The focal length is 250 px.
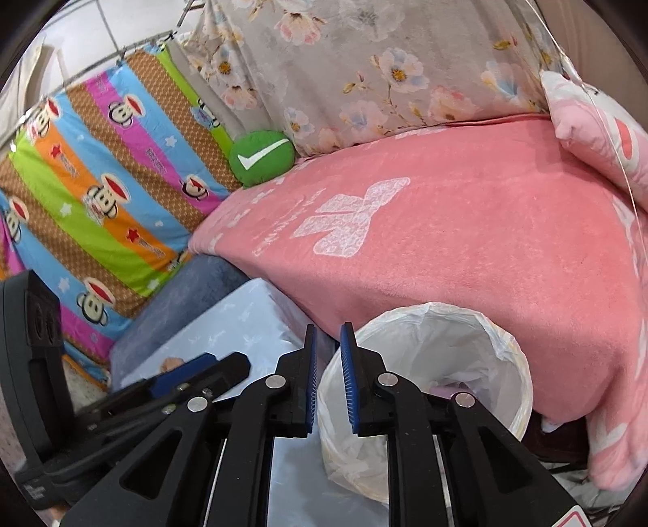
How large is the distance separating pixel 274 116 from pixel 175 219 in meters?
0.70

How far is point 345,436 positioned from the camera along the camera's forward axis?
259 millimetres

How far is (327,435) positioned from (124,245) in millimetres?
1113

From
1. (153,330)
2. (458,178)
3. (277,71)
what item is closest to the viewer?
(458,178)

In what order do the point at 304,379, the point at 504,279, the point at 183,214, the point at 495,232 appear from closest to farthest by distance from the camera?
the point at 304,379
the point at 504,279
the point at 495,232
the point at 183,214

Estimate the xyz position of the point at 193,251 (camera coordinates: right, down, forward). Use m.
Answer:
(-0.645, -0.103, 1.101)

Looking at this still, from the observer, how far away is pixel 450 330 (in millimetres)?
302

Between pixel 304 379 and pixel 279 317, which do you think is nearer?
pixel 304 379

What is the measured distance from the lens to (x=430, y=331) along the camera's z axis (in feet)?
1.05

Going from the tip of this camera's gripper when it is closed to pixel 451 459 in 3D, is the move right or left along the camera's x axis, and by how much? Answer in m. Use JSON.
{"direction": "right", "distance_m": 0.037}

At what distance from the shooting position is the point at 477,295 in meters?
0.26

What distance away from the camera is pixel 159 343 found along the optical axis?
70.0 cm

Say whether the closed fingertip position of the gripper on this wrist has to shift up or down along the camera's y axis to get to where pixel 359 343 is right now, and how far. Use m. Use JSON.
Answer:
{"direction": "down", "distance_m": 0.059}

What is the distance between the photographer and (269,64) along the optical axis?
2.530 feet

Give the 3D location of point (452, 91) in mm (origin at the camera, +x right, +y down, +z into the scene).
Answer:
(395, -563, 553)

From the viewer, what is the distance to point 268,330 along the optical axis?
450mm

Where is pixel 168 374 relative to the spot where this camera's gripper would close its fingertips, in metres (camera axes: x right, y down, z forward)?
(-0.113, 0.036, 0.013)

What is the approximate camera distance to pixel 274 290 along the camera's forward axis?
1.913 ft

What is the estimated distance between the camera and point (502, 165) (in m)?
0.39

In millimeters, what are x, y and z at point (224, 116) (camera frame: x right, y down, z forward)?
(-543, -838, 1076)

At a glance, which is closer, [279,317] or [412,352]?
[412,352]

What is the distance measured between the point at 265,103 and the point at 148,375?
1.22 metres

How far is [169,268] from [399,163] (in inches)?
42.59

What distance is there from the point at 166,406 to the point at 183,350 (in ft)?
1.82

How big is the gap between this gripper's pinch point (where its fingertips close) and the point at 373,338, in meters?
0.22

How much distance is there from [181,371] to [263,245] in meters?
0.49

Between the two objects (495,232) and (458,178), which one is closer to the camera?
(495,232)
